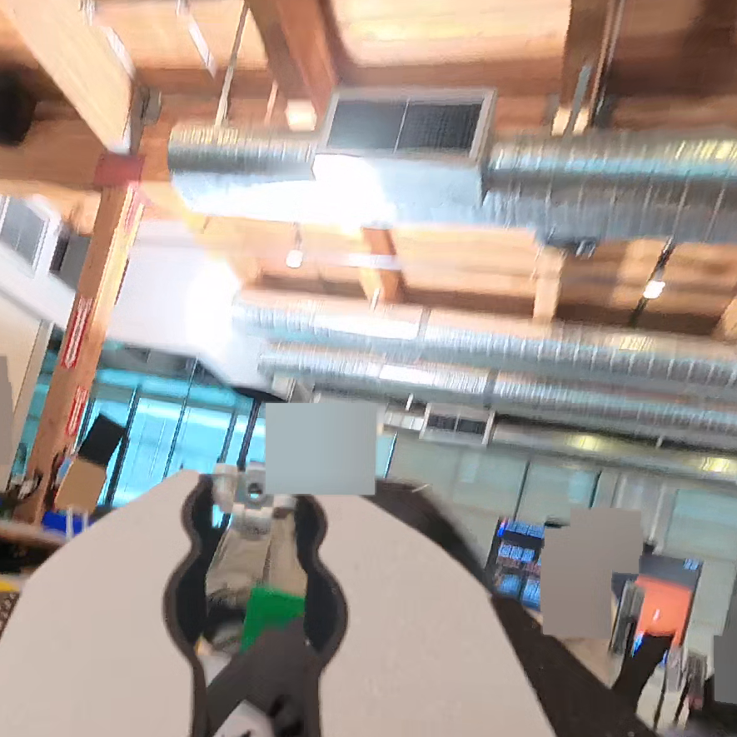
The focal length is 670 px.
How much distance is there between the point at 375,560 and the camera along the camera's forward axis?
100 mm

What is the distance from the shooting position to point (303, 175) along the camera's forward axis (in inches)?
132.02

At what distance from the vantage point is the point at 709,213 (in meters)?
3.084

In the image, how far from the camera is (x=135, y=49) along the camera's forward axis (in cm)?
409.2

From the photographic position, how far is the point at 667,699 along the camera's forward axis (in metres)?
3.976

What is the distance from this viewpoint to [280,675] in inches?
8.46

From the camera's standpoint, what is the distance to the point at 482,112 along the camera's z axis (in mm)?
3034

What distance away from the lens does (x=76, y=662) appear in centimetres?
7.2
